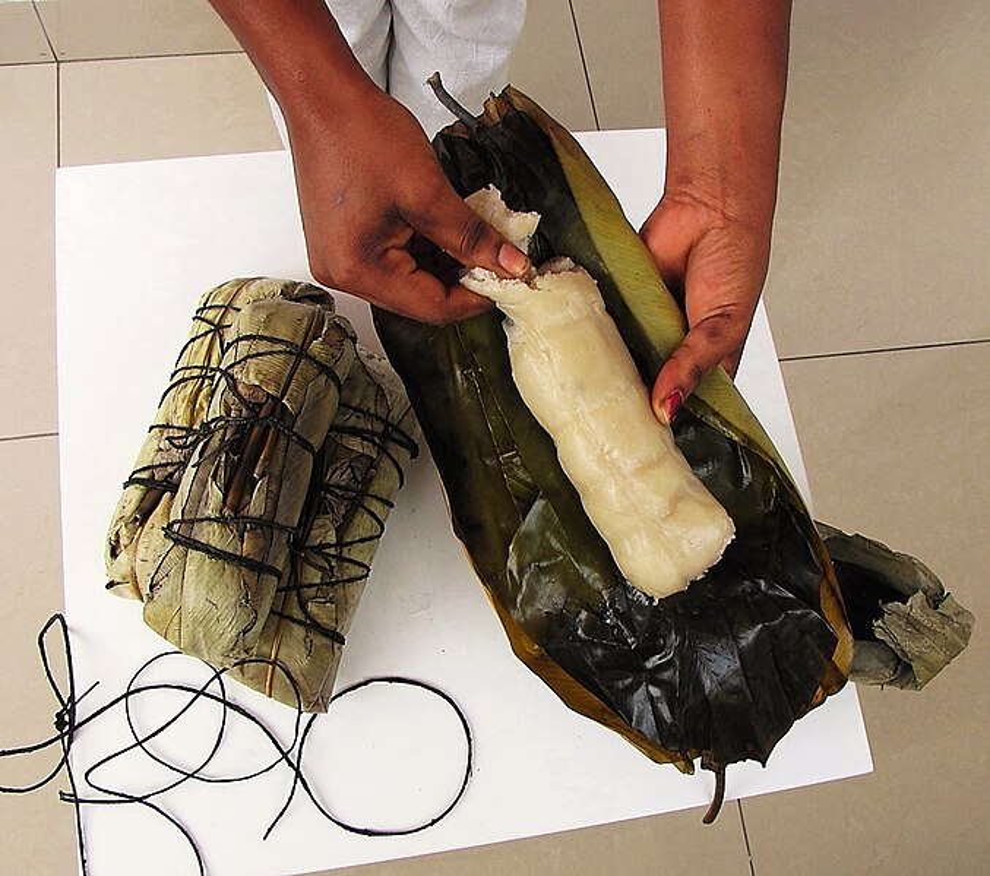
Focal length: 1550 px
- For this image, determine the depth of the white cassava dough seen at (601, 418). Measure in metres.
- 0.748 m.
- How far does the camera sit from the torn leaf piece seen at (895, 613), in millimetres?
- 830 mm.
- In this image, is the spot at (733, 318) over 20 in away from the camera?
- Yes.
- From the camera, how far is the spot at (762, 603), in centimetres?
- 79.3 cm.
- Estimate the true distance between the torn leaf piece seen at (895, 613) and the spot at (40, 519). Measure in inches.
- 27.0 in.
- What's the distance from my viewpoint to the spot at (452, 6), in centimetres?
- 91.0 cm.
